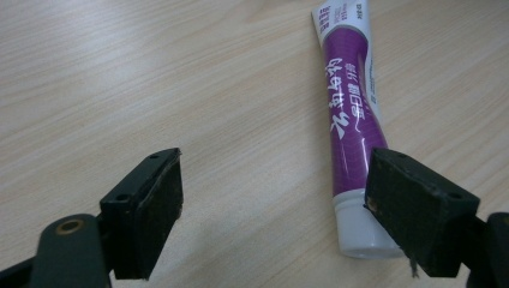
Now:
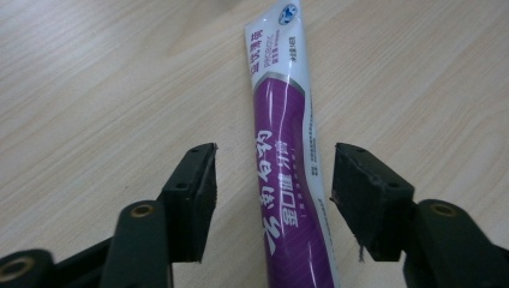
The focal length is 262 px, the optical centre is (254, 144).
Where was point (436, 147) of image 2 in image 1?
[480, 109]
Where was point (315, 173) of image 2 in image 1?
[374, 101]
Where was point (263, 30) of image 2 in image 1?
[331, 6]
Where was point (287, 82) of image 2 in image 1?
[354, 30]
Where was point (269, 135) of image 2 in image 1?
[340, 60]
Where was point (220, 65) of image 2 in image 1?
[290, 31]
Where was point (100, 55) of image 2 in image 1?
[194, 14]
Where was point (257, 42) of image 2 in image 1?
[325, 13]
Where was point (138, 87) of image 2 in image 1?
[223, 36]
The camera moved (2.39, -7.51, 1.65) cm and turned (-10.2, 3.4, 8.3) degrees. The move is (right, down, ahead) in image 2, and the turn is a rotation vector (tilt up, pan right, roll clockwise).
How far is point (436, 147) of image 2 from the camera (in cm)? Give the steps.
Same point in image 1: (480, 109)
Lens distortion: small
With the camera's turn undone = (480, 109) rotated by (10.2, -3.4, -8.3) degrees = (454, 31)
Shift in y = 31 - 147 = -116 px
Pixels from centre = 31 - 144 = -113 px
Depth = (focal length * move down - pixels from centre * move ahead) / shift = (262 * (-7.51) - (-113) * 1.65) / (-116) = (-1967.62 - (-186.45)) / (-116) = -1781.17 / (-116) = 15.4 cm
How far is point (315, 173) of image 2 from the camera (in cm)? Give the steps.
Same point in image 1: (374, 101)
Lens distortion: small
With the camera's turn undone = (374, 101) rotated by (10.2, -3.4, -8.3) degrees = (350, 36)
Shift in y = 36 - 173 = -137 px
Pixels from centre = 36 - 144 = -108 px
Depth = (focal length * move down - pixels from centre * move ahead) / shift = (262 * (-7.51) - (-108) * 1.65) / (-137) = (-1967.62 - (-178.2)) / (-137) = -1789.42 / (-137) = 13.1 cm
